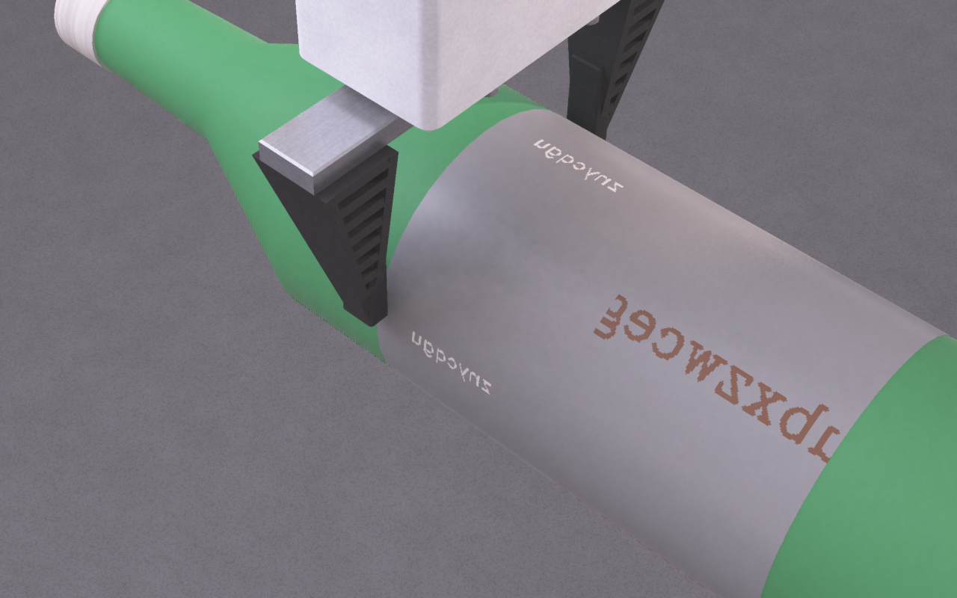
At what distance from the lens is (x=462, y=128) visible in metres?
0.362

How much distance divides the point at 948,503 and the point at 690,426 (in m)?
0.053

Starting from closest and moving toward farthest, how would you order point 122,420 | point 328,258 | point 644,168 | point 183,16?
point 328,258 < point 644,168 < point 183,16 < point 122,420

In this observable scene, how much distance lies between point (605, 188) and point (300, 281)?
8.3 cm

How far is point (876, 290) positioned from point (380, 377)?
64.4cm

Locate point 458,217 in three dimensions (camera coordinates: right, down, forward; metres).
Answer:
(-0.004, -0.019, 0.350)

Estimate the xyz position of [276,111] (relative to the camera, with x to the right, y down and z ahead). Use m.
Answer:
(-0.050, -0.047, 0.385)

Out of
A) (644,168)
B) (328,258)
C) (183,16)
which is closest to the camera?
(328,258)

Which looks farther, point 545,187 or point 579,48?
point 579,48

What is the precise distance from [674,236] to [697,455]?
50 mm

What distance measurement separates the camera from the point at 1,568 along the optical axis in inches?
65.42

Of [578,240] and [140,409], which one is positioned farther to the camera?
[140,409]

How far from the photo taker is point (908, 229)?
205.4cm

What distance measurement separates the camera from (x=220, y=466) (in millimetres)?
1762

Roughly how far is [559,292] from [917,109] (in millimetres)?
2005

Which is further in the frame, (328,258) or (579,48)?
(579,48)

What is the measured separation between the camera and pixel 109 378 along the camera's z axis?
1848 millimetres

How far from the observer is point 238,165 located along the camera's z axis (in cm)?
39.5

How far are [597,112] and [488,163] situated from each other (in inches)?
1.91

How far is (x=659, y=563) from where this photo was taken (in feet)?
5.522

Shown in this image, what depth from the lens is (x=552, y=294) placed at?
1.107 ft

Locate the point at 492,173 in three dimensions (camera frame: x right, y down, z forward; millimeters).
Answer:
(3, -29, 353)

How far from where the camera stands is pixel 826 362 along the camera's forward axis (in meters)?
0.315
